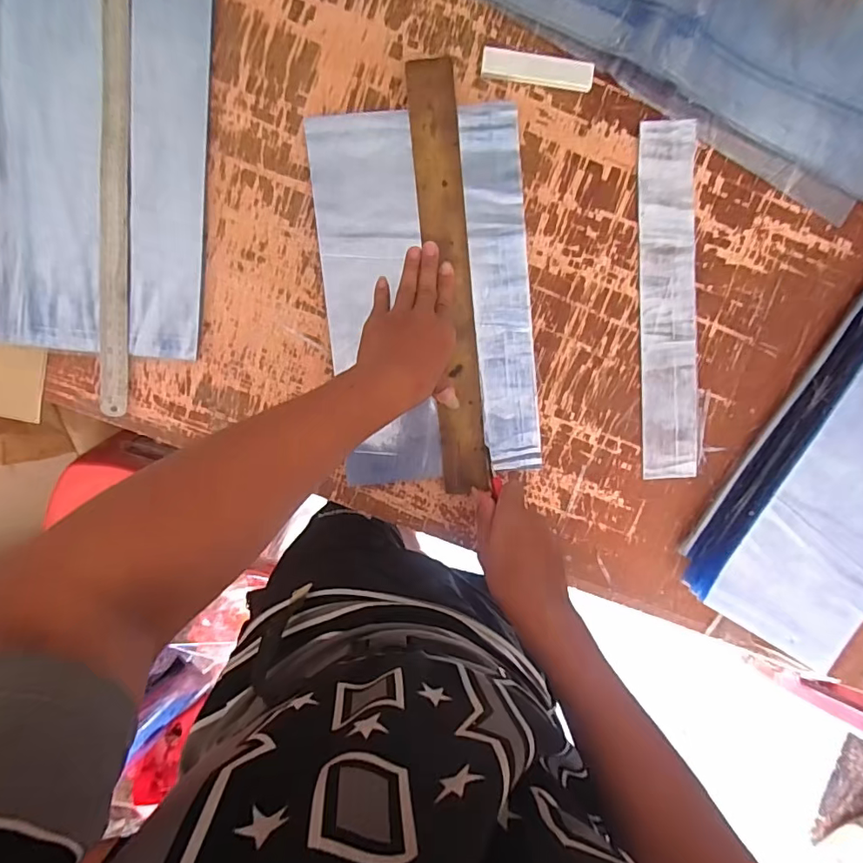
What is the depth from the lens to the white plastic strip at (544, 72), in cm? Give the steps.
Edges: (481, 61), (594, 79)
True span parallel to the image plane ≈ 11.6 cm
Span in pixels = sqrt((594 - 481)^2 + (79 - 61)^2) = 114 px
Focal length ≈ 500 px
Distance from the camera = focal length * true span / span in pixels = 500 * 11.6 / 114 = 50.9 cm
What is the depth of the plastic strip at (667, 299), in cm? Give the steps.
Edges: (665, 119), (674, 478)
True span parallel to the image plane ≈ 38.9 cm
Span in pixels = sqrt((674 - 665)^2 + (478 - 119)^2) = 359 px
Distance from the camera = focal length * true span / span in pixels = 500 * 38.9 / 359 = 54.2 cm
